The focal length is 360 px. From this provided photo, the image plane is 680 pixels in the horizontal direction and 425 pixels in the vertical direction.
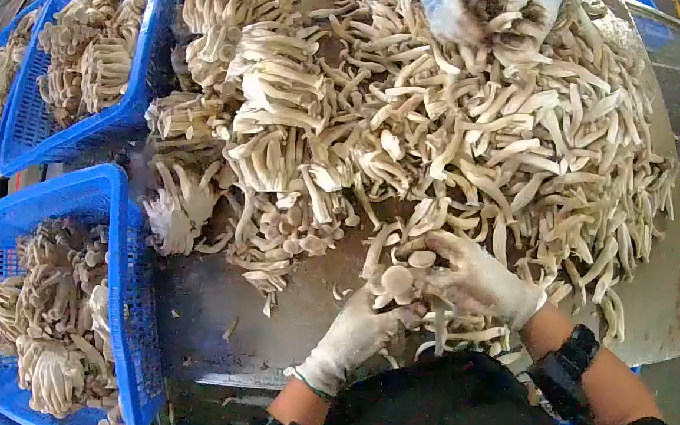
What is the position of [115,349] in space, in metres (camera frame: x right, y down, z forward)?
(-0.321, 0.181, 0.414)

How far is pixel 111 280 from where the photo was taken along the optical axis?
43.9cm

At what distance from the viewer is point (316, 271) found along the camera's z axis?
56.5 cm

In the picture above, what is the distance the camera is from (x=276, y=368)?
0.55m

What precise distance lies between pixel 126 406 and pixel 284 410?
26.9 centimetres

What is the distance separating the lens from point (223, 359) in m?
0.56

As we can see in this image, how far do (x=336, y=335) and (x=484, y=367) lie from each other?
0.24m

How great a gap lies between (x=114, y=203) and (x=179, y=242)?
141 millimetres

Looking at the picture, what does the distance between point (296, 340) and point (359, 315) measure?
218mm

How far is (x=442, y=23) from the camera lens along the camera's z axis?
459 mm

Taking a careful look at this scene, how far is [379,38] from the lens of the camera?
1.969 ft

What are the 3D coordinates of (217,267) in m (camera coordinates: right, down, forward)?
(-0.209, 0.090, 0.587)

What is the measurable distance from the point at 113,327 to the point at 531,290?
52.9 centimetres

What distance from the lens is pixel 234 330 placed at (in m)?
0.57

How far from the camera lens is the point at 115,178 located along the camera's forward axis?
1.538 feet

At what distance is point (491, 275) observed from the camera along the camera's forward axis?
325mm

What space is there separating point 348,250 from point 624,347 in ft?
1.73

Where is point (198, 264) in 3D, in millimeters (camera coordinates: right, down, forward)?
(-248, 85, 593)
